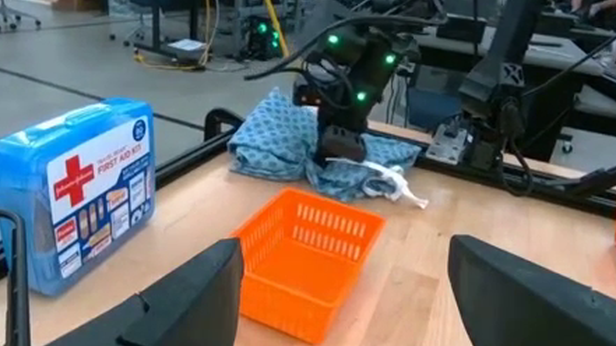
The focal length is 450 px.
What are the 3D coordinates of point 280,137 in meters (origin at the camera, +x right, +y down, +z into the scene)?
(-0.041, -0.051, 0.652)

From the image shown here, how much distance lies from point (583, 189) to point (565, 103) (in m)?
0.437

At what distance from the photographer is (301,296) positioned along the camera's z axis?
33.8 centimetres

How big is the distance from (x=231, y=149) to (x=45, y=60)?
415.4cm

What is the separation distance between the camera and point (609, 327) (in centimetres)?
6.2

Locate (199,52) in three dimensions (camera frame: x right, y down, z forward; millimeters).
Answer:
(-1058, -1172, 4372)

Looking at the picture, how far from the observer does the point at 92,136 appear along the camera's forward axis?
0.372 m

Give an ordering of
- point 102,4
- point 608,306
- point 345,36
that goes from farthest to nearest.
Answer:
point 102,4, point 345,36, point 608,306

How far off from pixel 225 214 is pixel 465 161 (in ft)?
1.327

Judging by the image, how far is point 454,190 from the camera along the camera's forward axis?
674mm

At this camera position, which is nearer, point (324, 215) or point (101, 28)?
point (324, 215)

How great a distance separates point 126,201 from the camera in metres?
0.437

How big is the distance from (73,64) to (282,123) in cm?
399.6

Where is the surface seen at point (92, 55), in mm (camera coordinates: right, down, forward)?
(-2092, -1147, 4357)

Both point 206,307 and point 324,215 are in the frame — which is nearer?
point 206,307

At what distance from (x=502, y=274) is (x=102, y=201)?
1.263ft

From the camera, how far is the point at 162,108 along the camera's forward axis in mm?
3295

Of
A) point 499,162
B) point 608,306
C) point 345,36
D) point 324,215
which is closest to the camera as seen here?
point 608,306

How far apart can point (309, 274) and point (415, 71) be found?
839 millimetres

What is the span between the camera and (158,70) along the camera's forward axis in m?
4.157

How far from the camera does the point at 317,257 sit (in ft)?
1.567

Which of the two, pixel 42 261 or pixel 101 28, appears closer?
pixel 42 261

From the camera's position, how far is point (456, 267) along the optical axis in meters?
0.104
